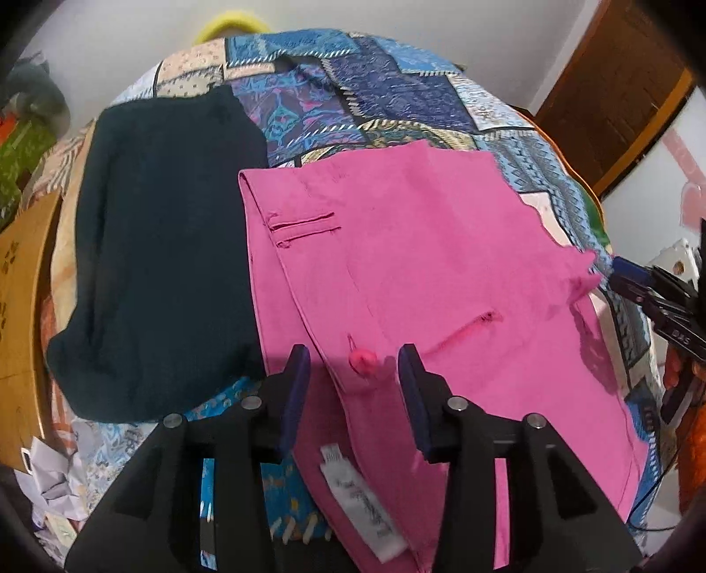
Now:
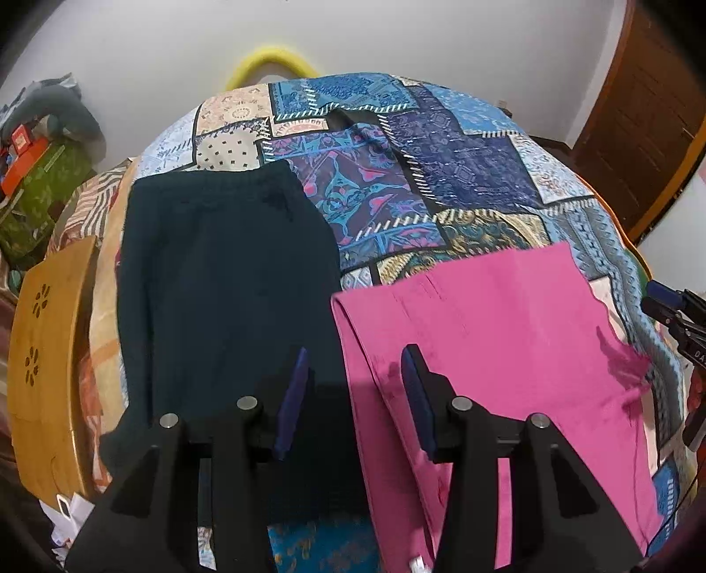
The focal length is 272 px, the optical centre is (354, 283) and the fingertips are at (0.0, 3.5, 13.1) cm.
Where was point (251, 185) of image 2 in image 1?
[199, 104]
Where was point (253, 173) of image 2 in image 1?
[201, 97]
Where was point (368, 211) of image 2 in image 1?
[301, 127]
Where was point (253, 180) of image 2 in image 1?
[201, 101]
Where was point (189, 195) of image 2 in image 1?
[145, 116]
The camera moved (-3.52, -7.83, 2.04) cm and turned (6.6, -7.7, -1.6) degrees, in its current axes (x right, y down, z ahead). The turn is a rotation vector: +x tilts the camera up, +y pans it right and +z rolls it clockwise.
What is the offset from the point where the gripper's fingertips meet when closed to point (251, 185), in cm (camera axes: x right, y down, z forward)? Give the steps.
Same point in image 1: (199, 104)
Lens distortion: too large to triangulate
Estimated depth ≈ 22.5 cm
Right of the camera ≈ -9.4 cm
Down from the camera ≈ -9.0 cm
Offset = (right, down, depth) - fingertips = (-9.4, -9.0, 22.5) - (0.0, 3.5, 13.1) = (-9.4, -12.5, 9.4) cm
Is that point where the fingertips would close? no
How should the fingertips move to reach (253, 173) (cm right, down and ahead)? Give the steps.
Same point in image 1: (201, 97)
Lens distortion: too large to triangulate
Estimated depth ≈ 23.0 cm
Right of the camera ≈ -9.6 cm
Down from the camera ≈ -10.4 cm
Offset = (right, down, depth) - fingertips = (-9.6, -10.4, 23.0) - (0.0, 3.5, 13.1) = (-9.6, -13.9, 9.9) cm
Is that point where the fingertips would close? no
